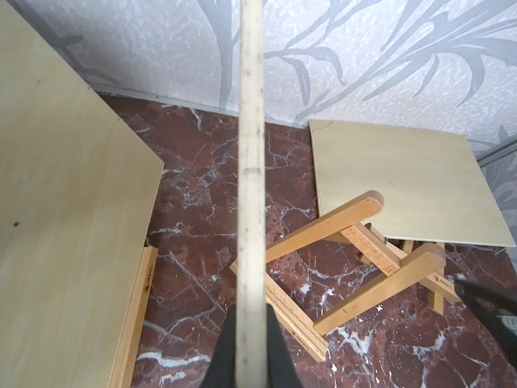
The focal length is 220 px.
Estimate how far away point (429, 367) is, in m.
0.407
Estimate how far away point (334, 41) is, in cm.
42.3
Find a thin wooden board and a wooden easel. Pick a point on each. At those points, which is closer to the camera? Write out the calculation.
Thin wooden board: at (418, 166), depth ≈ 55.3 cm
Wooden easel: at (407, 267), depth ≈ 21.5 cm
Depths: 21.5 < 55.3
Closer: wooden easel
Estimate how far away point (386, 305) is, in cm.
43.5
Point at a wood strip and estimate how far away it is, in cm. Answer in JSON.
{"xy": [364, 206], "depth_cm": 22.4}
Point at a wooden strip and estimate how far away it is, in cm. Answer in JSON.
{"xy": [427, 259], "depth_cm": 20.6}
